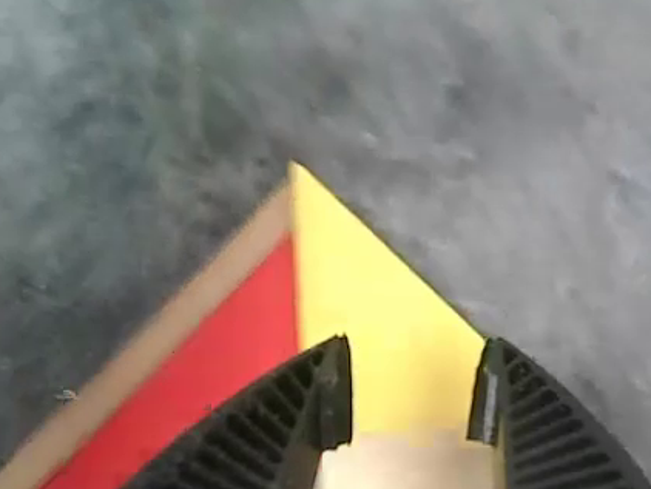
- How far does the camera sit from pixel (168, 104)?
- Roughly 19.6 cm from the viewpoint.
- What's the depth of pixel (47, 300) in this frame?
- It's roughly 19.1 cm from the lens.
- Report the depth value at pixel (168, 304).
- It's about 19.0 cm away.
- Is pixel (553, 363) nearer than 40 cm to the camera or not? Reply YES or NO.
- YES
